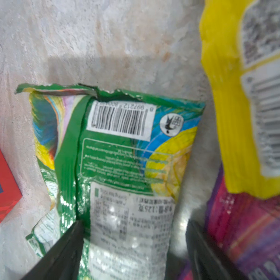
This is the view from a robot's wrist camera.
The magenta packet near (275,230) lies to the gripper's right.
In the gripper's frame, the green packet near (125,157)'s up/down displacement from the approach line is four centimetres up.
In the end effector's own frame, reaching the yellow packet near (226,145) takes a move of four centimetres to the right, six centimetres up and one centimetre back.
